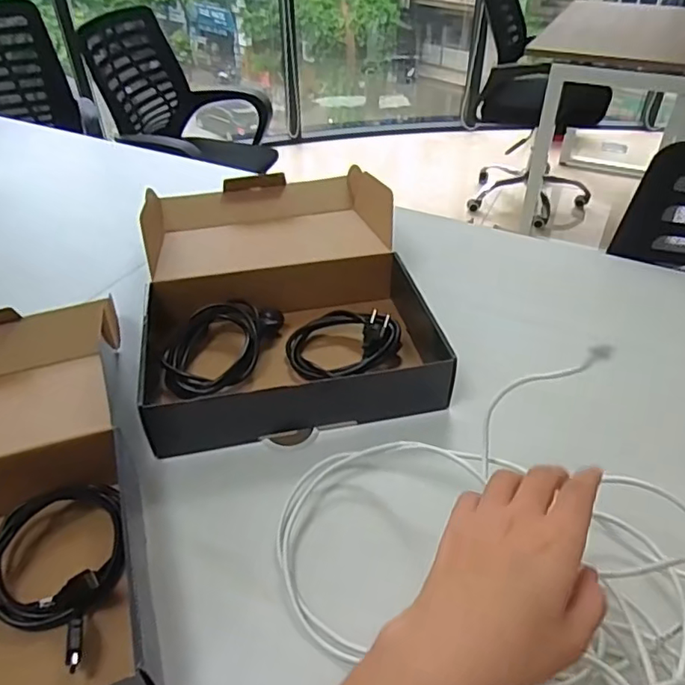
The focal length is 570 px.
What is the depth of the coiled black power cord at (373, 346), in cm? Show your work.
Edge pixels: (285, 352), (401, 332)
Actual span ≈ 14.8 cm
Span in the image = √((401 − 285)² + (352 − 332)²) = 118 px
Depth = focal length × actual span ÷ span in the image = 570 × 14.8 ÷ 118 = 71.5 cm
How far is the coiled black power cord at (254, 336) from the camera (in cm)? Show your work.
Edge pixels: (250, 303), (179, 398)
Actual span ≈ 14.9 cm
Span in the image = √((250 − 179)² + (398 − 303)²) = 119 px
Depth = focal length × actual span ÷ span in the image = 570 × 14.9 ÷ 119 = 71.4 cm
